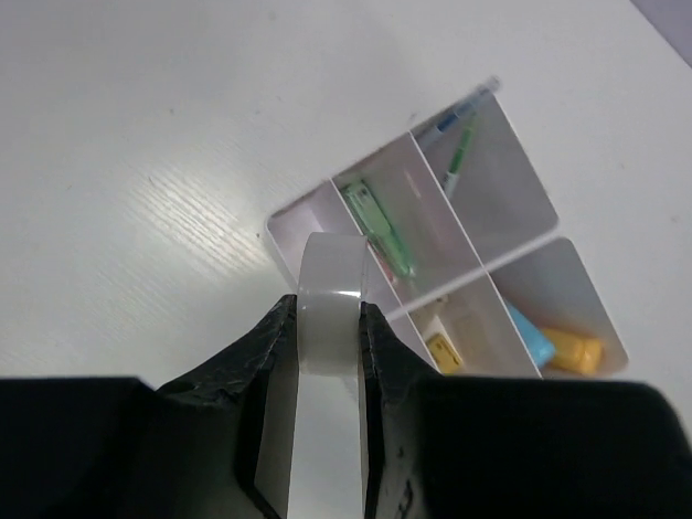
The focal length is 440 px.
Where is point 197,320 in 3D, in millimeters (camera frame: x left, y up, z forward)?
(113, -47, 329)

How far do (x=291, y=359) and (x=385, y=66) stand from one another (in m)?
0.32

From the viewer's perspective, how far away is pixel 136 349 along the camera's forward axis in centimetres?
31.9

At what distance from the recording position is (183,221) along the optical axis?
33.1 centimetres

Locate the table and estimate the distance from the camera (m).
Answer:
[160,159], 0.329 m

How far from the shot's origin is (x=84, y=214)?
1.035ft

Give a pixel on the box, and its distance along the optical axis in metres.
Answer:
(513, 192), 0.269 metres

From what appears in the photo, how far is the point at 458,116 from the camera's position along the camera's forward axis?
0.26 metres

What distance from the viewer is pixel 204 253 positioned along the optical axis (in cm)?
33.3

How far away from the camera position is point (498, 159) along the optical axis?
0.871 ft

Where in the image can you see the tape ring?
(331, 264)

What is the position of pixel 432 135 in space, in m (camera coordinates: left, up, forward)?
(-0.055, 0.079, 0.277)

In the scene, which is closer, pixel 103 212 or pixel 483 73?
pixel 103 212

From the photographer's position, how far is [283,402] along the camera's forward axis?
0.11 meters

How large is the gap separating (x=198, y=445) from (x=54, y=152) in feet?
1.12

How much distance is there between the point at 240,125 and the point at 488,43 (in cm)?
24.2

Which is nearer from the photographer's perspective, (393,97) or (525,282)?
(525,282)

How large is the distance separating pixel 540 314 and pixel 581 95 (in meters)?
0.25

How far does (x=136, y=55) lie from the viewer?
1.079 ft
